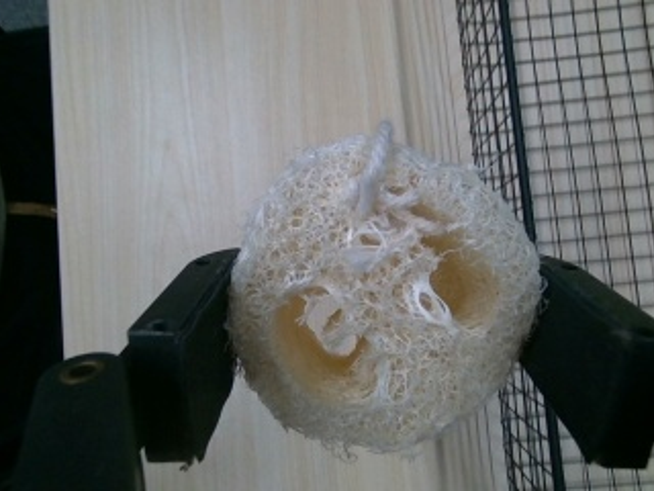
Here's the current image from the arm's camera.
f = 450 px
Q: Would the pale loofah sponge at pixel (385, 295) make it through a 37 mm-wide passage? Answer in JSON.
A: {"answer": false}
